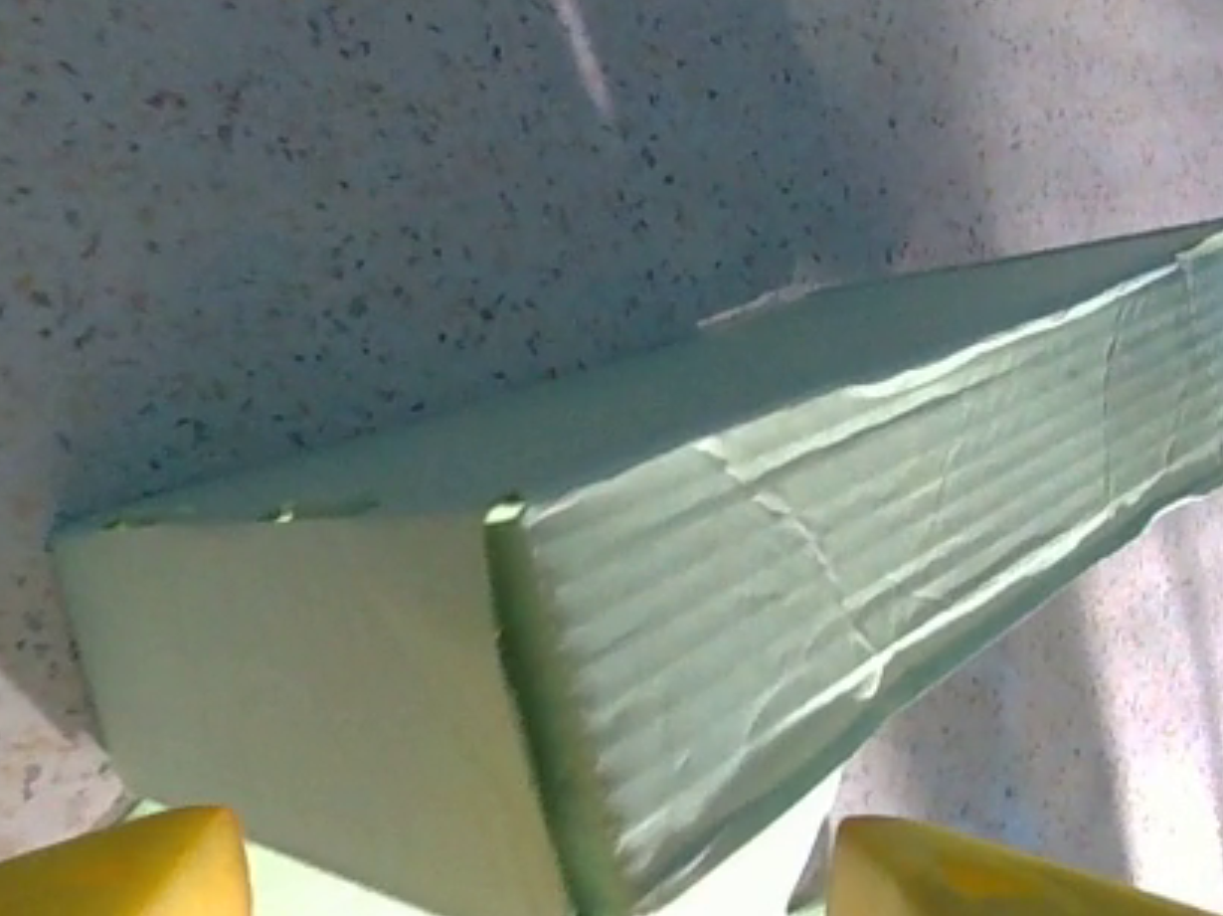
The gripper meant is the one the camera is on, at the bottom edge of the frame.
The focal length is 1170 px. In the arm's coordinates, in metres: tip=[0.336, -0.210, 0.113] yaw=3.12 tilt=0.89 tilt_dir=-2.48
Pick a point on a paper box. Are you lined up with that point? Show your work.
Paper box: pixel (508, 657)
Spot straight below the gripper: (452, 846)
Gap right in the picture ≈ 0.000 m
Gap up in the picture ≈ 0.017 m
Picture right, in the arm's axes = (cos(yaw), sin(yaw)) = (cos(3.12), sin(3.12)) = (-1.000, 0.022)
Picture up, in the arm's axes = (-sin(yaw), cos(yaw)) = (-0.022, -1.000)
Move = gap right × picture right + gap up × picture up = 0.000 × (-1.000, 0.022) + 0.017 × (-0.022, -1.000) = (0.000, -0.017) m
Goal = tip + move = (0.336, -0.210) + (0.000, -0.017) = (0.336, -0.227) m
Length of the move = √(0.000² + (-0.017)²) = 0.017 m
Lined up (within 0.02 m)? 0.017 < 0.02, so yes
